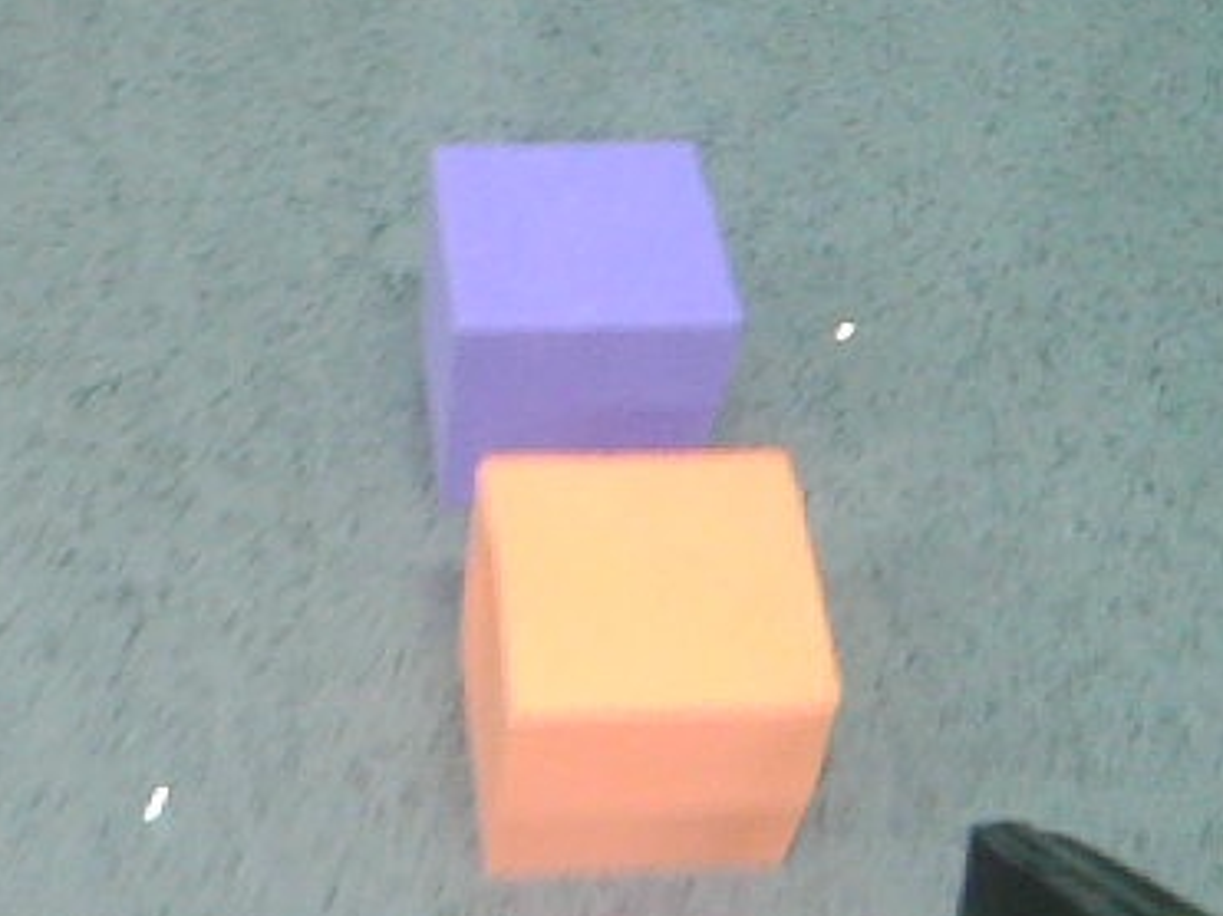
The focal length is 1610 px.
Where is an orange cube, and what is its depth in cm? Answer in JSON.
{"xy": [644, 634], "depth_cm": 28.3}
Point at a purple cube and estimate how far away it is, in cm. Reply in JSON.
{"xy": [578, 294], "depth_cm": 33.8}
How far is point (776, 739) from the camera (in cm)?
28.1
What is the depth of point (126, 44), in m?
0.484
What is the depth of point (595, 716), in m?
0.273
